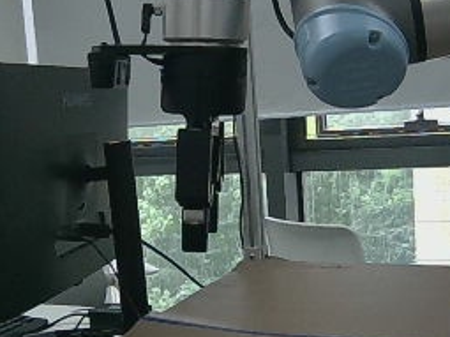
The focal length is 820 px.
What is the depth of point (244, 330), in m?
1.008
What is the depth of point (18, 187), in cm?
103.1
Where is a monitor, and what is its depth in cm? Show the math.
Pixel: (55, 210)
Opposite edges: (56, 66), (61, 291)
Span in the image = √((61 - 56)² + (291 - 66)²) = 225 px
Actual span ≈ 31.3 cm
Depth = focal length · actual span / span in the image = 820 · 31.3 / 225 = 114.1 cm
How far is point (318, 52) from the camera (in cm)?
56.9
